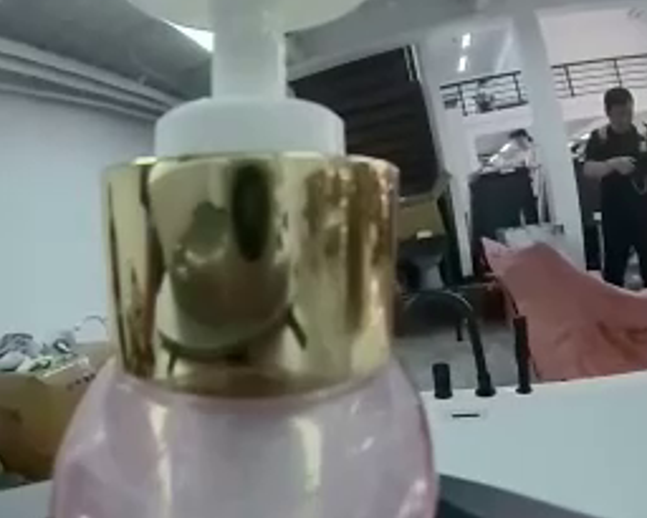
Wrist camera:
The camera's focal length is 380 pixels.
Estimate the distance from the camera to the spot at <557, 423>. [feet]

around 2.7 feet

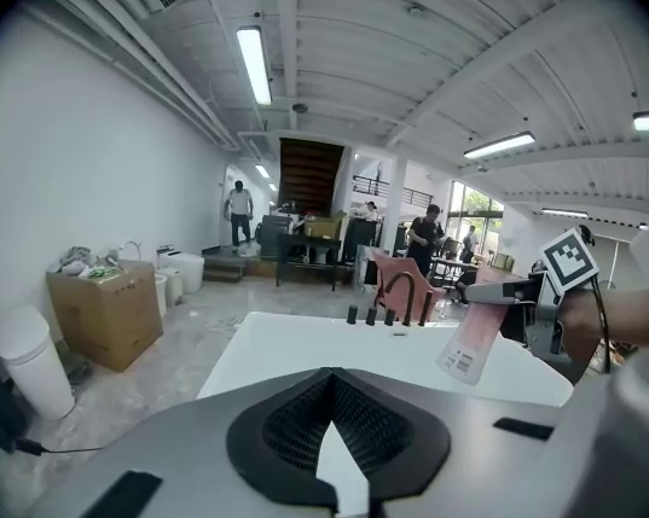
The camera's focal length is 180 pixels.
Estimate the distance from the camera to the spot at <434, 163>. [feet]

around 10.9 feet

